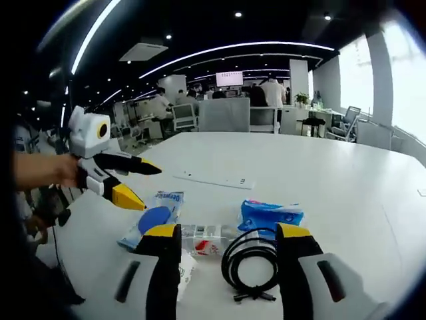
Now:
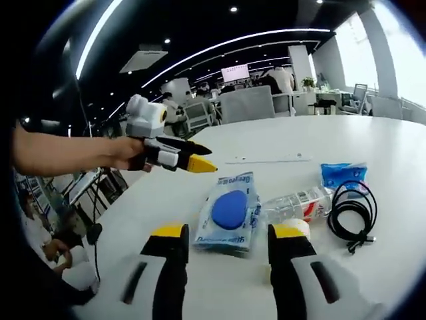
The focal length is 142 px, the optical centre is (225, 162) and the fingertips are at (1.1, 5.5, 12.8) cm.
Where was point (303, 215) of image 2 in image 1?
[195, 249]
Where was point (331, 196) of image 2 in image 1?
[232, 240]
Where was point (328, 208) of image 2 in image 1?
[223, 251]
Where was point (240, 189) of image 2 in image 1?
[168, 206]
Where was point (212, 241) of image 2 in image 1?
[131, 244]
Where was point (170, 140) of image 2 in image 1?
[114, 157]
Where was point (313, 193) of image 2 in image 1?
[211, 232]
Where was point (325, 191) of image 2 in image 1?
[226, 233]
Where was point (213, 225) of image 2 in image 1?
[138, 232]
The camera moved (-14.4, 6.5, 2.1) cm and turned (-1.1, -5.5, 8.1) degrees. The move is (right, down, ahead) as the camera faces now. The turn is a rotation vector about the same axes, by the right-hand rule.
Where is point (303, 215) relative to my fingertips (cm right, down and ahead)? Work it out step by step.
Same point in image 1: (195, 249)
Lens distortion: too large to triangulate
Depth ≈ 20.2 cm
Right of the camera ≈ 13.1 cm
Down from the camera ≈ 9.0 cm
Offset = (right, down, depth) - fingertips = (13.1, 9.0, 20.2) - (1.1, 5.5, 12.8) = (12.0, 3.5, 7.4) cm
Would the fingertips close on that exact spot? no
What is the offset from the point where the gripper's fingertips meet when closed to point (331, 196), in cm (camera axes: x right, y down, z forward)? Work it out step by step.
Same point in image 1: (232, 240)
Lens distortion: too large to triangulate
Depth ≈ 19.9 cm
Right of the camera ≈ 19.3 cm
Down from the camera ≈ 6.1 cm
Offset = (right, down, depth) - fingertips = (19.3, 6.1, 19.9) - (1.1, 5.5, 12.8) = (18.2, 0.6, 7.1) cm
Would the fingertips close on that exact spot? no
